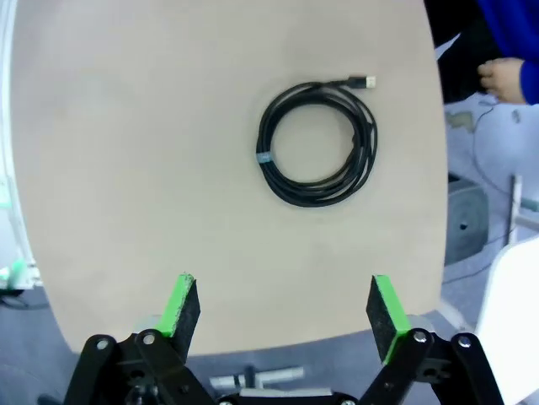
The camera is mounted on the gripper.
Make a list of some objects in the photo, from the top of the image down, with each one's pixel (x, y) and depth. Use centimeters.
1. coiled black cable: [353, 175]; 34.6 cm
2. white chair: [507, 329]; 46.5 cm

